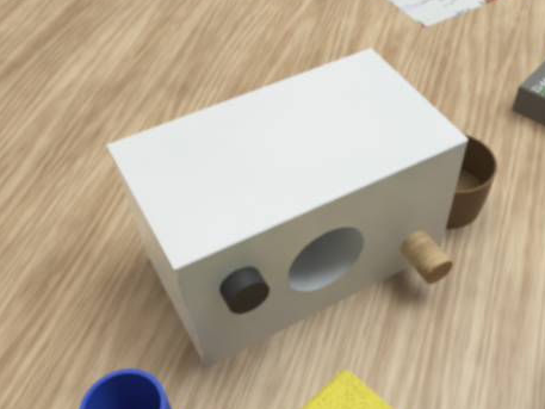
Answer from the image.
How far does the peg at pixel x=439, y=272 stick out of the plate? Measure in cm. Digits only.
2.1
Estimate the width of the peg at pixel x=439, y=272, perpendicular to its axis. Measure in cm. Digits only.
1.5
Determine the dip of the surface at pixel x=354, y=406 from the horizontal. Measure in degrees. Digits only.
0
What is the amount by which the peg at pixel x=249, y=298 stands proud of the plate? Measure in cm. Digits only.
0.9
